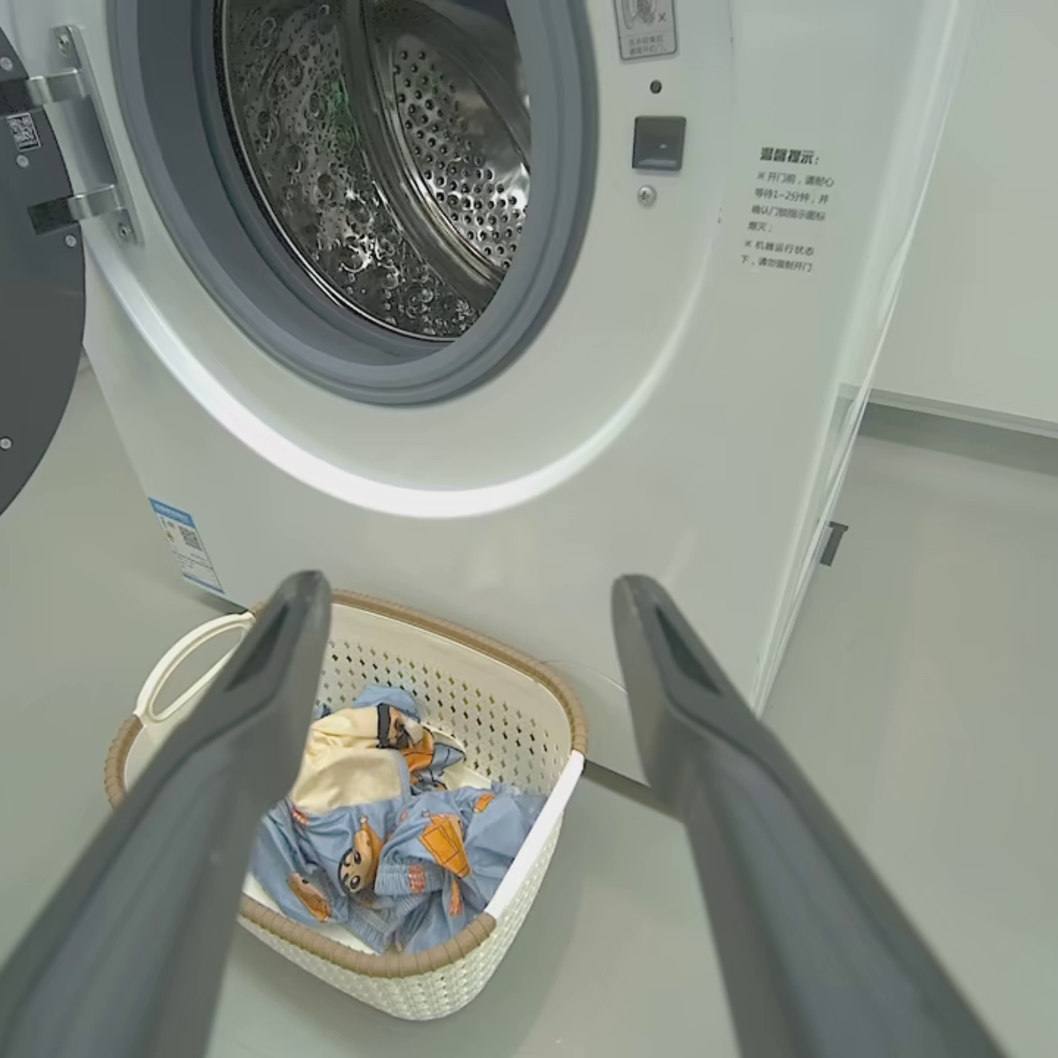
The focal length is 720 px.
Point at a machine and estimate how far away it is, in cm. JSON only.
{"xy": [719, 393], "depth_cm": 33.6}
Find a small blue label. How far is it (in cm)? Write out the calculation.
Location: (184, 537)
Opposite edges: (165, 503), (213, 594)
Size in the image = sqrt((213 - 165)^2 + (594 - 503)^2) = 103 px
Physical size: about 10.8 cm
Depth = focal length * physical size / size in the image = 720 * 10.8 / 103 = 75.5 cm
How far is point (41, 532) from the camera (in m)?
0.908
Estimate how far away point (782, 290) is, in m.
0.297
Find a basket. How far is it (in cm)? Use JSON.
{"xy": [398, 999], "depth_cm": 40.5}
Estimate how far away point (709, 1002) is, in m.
0.446
